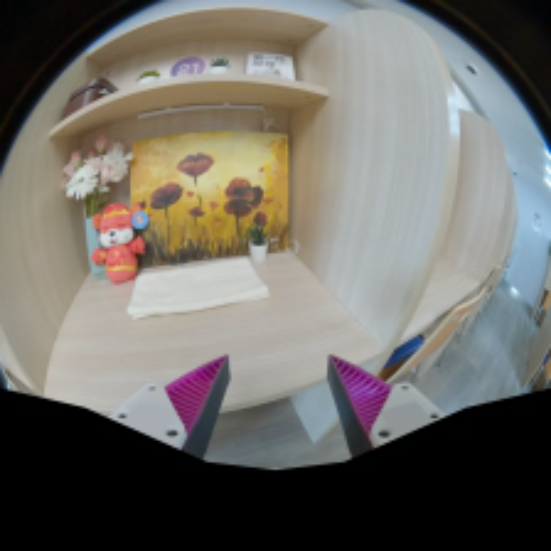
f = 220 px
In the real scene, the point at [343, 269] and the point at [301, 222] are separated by 9in, point to point.
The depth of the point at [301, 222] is 25in.
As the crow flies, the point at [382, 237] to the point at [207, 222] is 19in.
